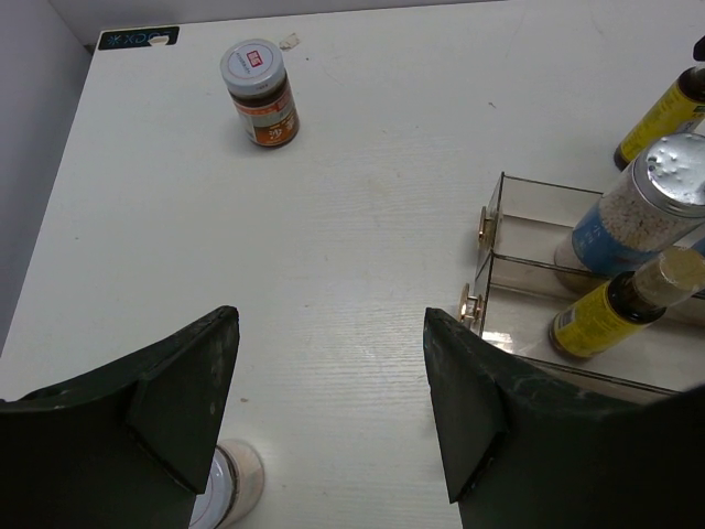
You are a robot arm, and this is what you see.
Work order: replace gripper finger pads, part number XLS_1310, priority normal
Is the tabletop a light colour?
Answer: Yes, the tabletop is white.
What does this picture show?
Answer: A robot gripper's two dark jaws are over a white tabletop with a few jars and a clear organizer holding bottles and a shaker.
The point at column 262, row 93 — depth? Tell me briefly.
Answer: Roughly 41.5 centimetres from the viewpoint.
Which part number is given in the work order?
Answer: XLS_1310
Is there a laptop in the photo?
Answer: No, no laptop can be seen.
